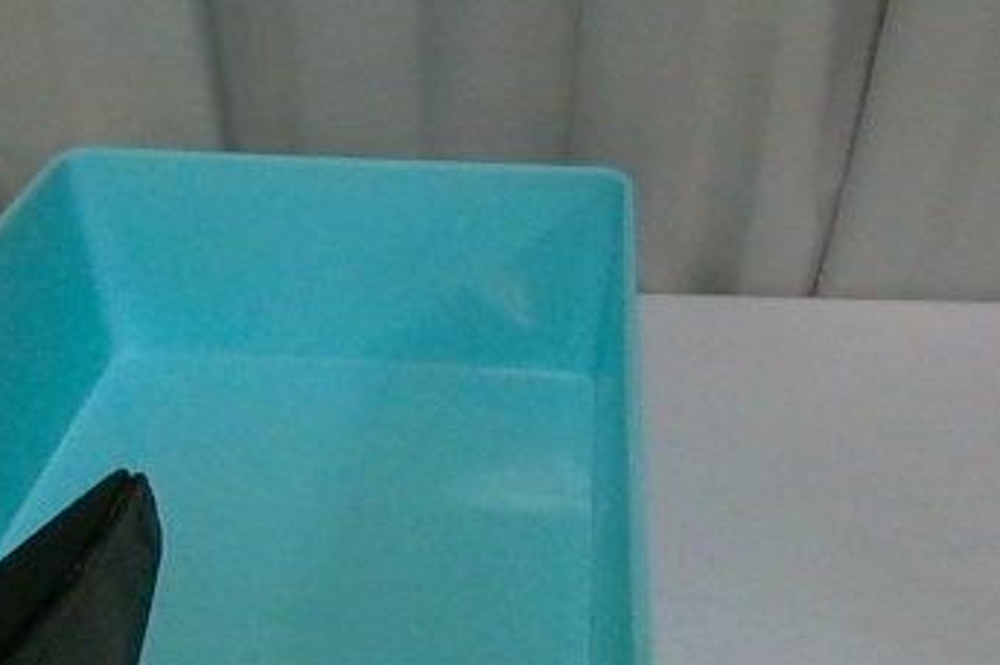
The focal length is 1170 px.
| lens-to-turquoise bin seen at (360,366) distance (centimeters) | 52.6 |
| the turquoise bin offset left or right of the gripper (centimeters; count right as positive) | -7.3 |
